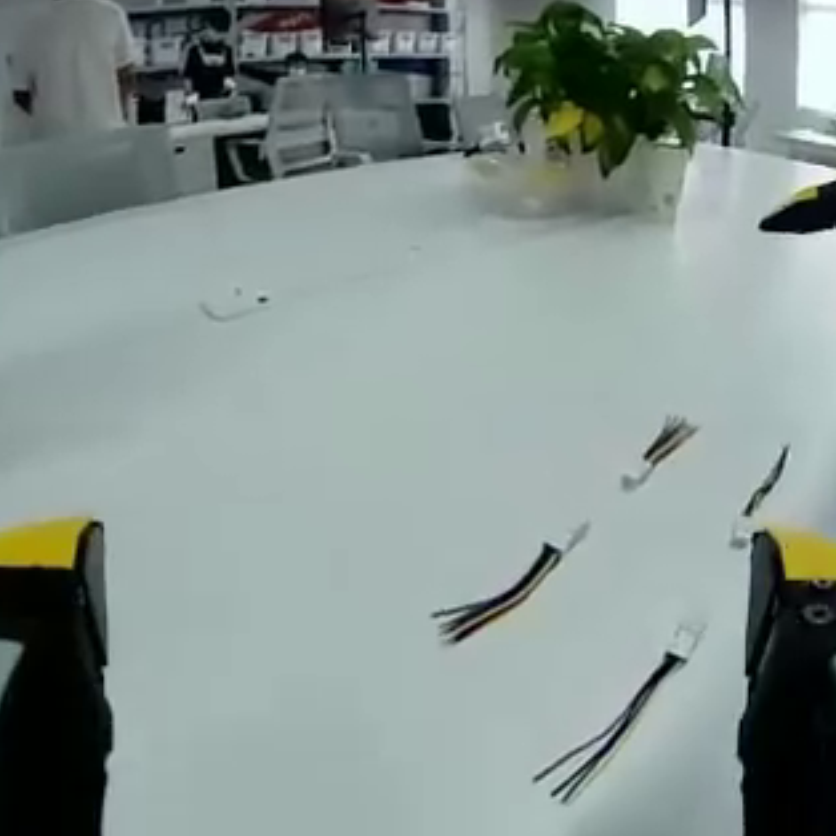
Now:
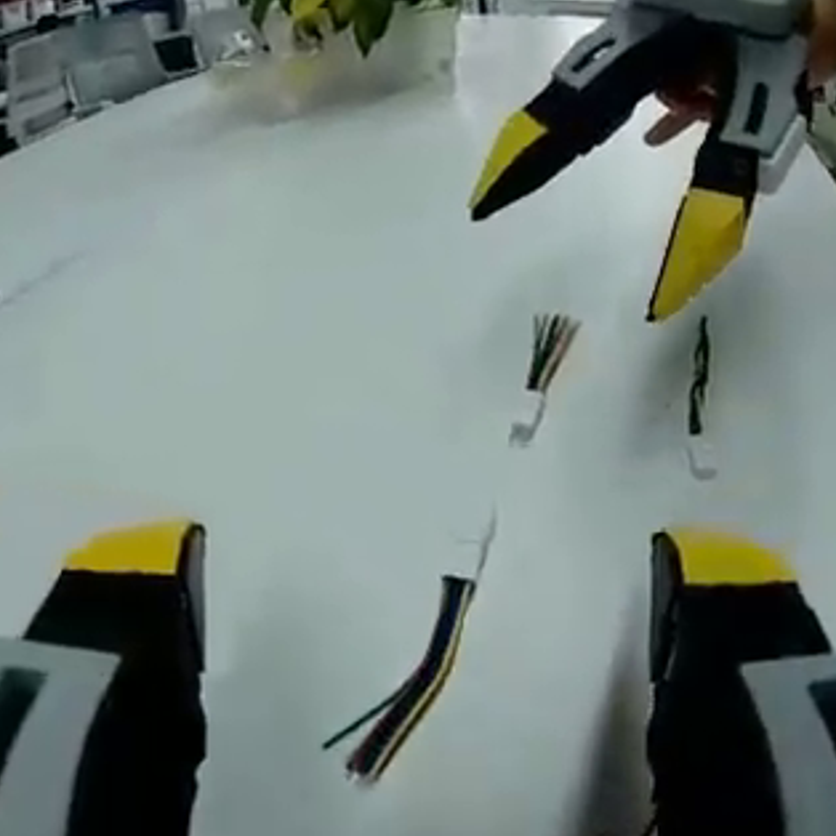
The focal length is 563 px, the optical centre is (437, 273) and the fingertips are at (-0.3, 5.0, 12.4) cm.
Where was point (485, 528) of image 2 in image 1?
[579, 527]
